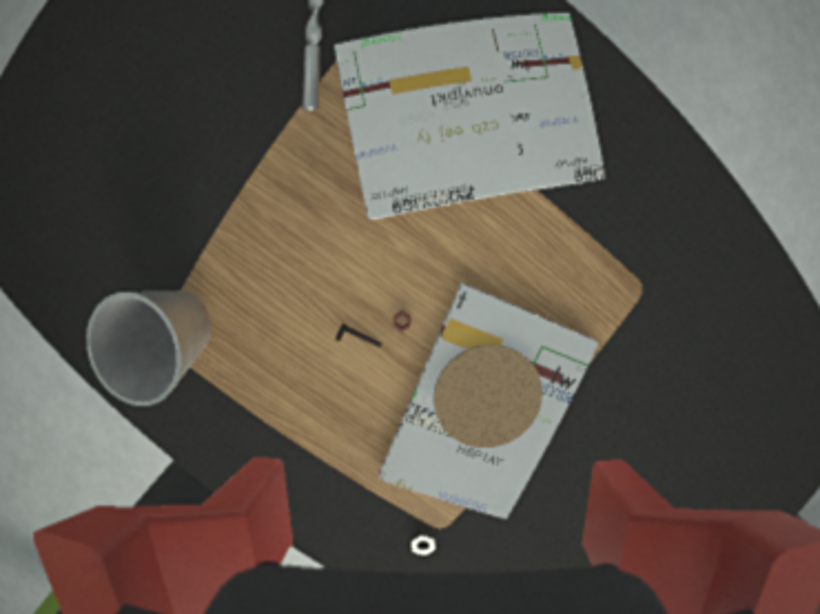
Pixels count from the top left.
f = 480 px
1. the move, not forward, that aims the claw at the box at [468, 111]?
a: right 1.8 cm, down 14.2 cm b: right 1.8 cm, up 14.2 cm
b
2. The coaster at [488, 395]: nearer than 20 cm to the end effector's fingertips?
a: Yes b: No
b
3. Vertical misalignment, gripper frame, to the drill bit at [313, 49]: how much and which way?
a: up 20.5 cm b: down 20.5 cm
a
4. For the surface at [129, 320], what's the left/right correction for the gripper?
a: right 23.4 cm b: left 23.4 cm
b
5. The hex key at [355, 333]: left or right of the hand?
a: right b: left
b
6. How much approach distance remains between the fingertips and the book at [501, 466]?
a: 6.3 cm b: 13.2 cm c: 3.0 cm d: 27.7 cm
d
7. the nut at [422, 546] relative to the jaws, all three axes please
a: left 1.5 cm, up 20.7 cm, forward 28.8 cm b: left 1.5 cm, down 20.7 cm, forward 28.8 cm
b
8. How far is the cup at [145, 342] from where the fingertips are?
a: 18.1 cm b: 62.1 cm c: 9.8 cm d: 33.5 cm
d
